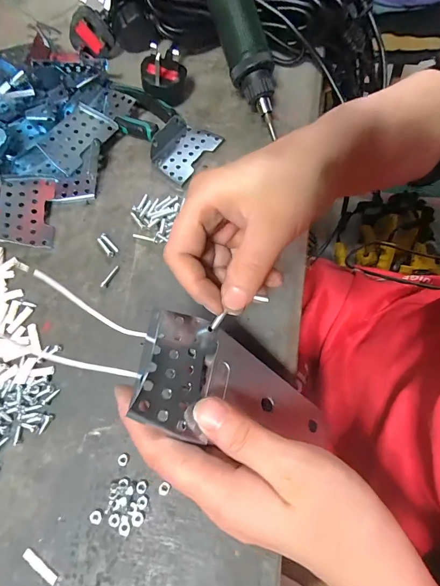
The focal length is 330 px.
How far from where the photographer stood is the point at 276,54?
369mm

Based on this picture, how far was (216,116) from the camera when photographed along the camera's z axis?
35.1cm

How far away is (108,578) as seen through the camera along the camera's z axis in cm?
20.5

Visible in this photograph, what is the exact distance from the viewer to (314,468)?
146 millimetres

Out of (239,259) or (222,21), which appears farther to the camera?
(222,21)

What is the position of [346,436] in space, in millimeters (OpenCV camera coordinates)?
(123, 140, 319)

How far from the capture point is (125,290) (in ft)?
0.909

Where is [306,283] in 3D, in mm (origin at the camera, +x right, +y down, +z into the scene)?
(111, -12, 419)

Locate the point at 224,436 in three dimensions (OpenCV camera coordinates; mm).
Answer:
(2, 71, 162)

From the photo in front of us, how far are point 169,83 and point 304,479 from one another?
35.5 centimetres

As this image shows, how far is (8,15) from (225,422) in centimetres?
57.7

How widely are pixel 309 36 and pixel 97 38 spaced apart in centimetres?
23.7

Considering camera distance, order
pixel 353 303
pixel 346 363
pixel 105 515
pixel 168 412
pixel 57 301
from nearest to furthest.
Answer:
pixel 168 412 < pixel 105 515 < pixel 57 301 < pixel 346 363 < pixel 353 303

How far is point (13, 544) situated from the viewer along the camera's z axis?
0.213 meters

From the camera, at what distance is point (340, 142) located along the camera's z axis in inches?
7.18

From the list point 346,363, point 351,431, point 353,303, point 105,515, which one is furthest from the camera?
point 353,303

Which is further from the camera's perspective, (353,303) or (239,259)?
(353,303)

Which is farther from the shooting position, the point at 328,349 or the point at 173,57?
the point at 328,349

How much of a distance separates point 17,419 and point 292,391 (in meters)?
0.199

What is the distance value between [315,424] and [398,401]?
118mm

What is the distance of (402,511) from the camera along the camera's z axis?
0.278m

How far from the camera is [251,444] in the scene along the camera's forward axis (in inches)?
6.13
